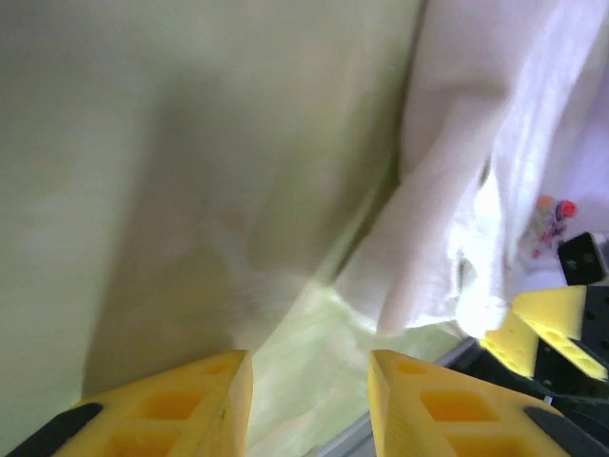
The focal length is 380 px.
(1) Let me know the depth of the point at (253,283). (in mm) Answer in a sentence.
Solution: The point at (253,283) is at a depth of 89 millimetres.
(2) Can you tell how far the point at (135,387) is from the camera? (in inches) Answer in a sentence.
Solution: From the lens, the point at (135,387) is about 2.8 inches away.
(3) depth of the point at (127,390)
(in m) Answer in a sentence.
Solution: The range from the camera to the point at (127,390) is 0.070 metres.
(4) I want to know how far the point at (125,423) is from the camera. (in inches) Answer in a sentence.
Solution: From where the picture was taken, the point at (125,423) is about 2.4 inches away.
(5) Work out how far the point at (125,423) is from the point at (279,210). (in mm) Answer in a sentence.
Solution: Measured in 3D, the distance from the point at (125,423) to the point at (279,210) is 51 millimetres.
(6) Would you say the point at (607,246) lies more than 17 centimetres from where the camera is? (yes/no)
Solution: yes
